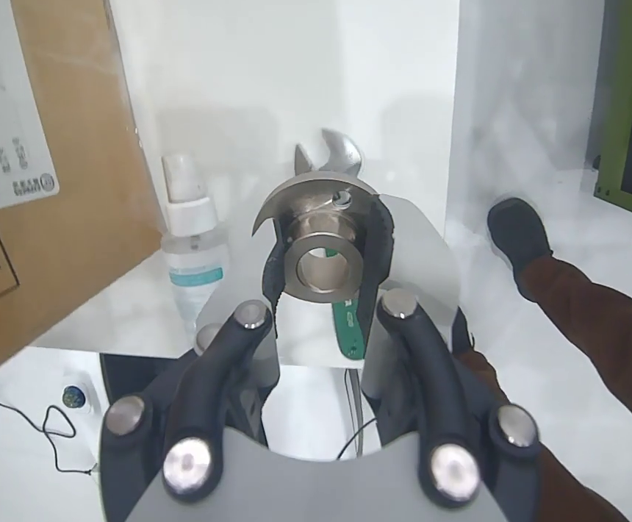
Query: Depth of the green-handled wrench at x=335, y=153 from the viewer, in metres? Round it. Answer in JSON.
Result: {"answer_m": 0.19}
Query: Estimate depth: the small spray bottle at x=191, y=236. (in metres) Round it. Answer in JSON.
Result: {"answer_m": 0.20}
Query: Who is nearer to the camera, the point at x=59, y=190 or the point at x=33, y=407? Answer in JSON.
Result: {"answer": "point at x=59, y=190"}
